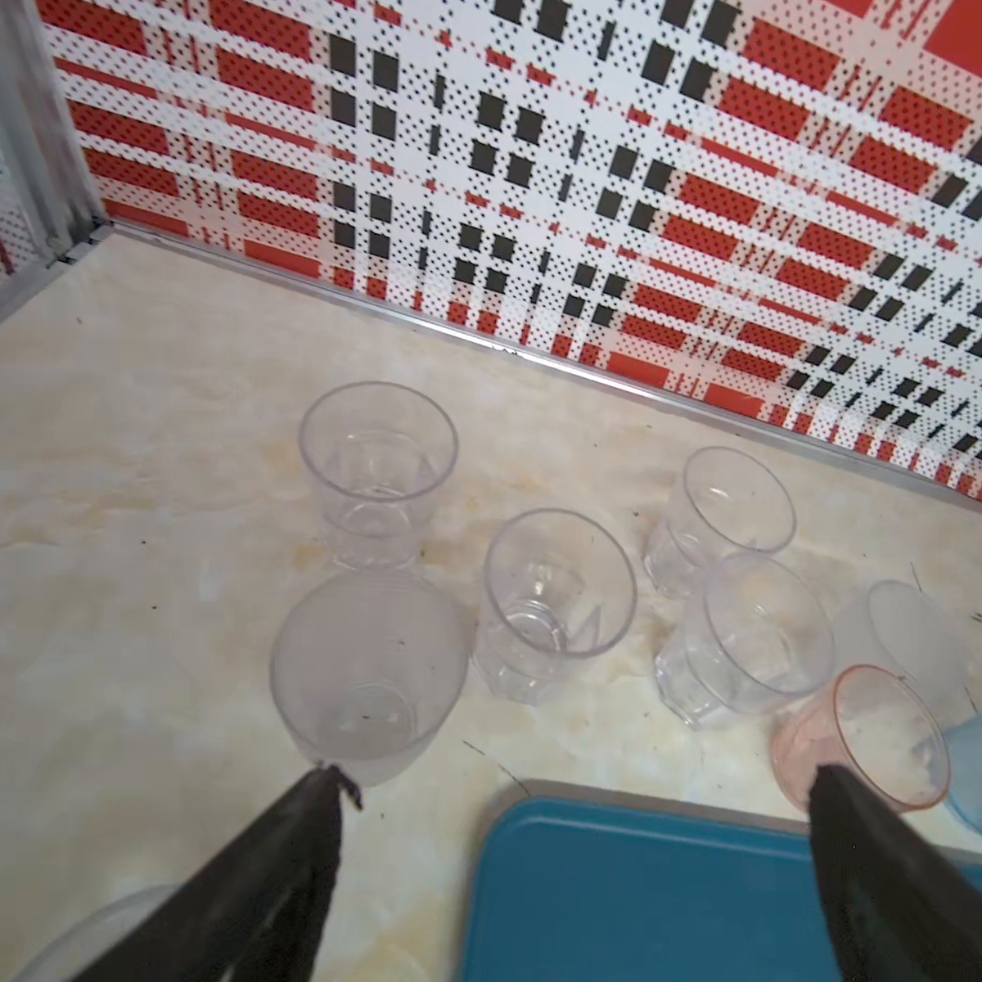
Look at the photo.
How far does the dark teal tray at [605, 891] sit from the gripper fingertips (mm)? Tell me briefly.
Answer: About 244 mm from the dark teal tray.
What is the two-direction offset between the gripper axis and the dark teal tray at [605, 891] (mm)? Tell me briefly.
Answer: Move the gripper 17 mm right and 220 mm down.
